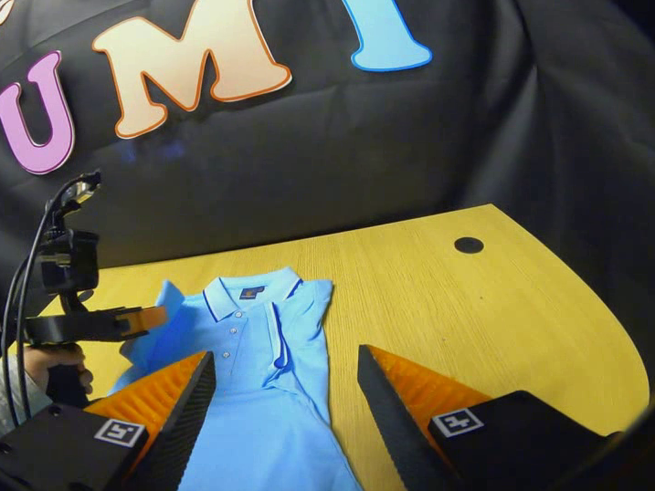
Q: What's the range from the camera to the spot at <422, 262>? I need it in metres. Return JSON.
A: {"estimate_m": 0.477}
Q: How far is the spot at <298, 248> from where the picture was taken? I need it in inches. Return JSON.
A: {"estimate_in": 22.5}
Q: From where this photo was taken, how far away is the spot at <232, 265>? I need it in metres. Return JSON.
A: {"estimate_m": 0.552}
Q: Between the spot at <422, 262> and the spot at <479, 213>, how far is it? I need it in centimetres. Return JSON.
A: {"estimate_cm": 23.6}
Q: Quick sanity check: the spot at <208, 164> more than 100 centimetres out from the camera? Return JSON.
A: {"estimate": false}
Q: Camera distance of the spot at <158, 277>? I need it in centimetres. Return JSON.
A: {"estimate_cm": 53.6}
